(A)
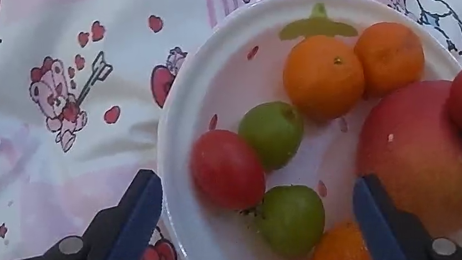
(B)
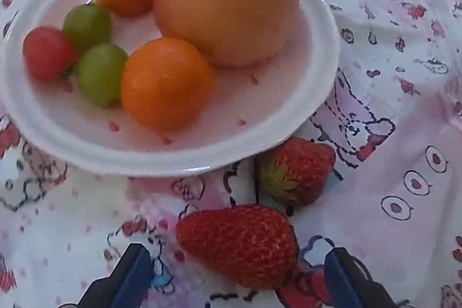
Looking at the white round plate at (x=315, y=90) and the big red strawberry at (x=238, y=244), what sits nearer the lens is the big red strawberry.
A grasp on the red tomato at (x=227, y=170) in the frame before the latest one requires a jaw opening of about 3.8 cm.
